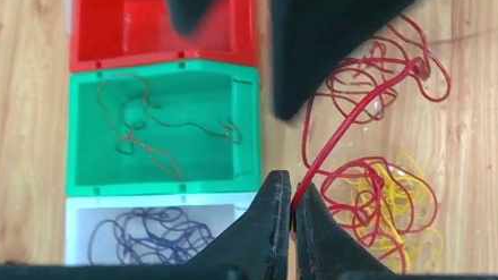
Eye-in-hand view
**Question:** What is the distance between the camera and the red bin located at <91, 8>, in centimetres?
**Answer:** 51 cm

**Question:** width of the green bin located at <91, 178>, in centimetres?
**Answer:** 12 cm

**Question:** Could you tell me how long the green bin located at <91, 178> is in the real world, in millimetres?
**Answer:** 184 mm

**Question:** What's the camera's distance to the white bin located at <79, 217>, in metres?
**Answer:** 0.46 m

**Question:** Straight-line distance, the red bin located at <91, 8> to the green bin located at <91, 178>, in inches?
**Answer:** 7 in

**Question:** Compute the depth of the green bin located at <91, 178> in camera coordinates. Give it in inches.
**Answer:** 19 in

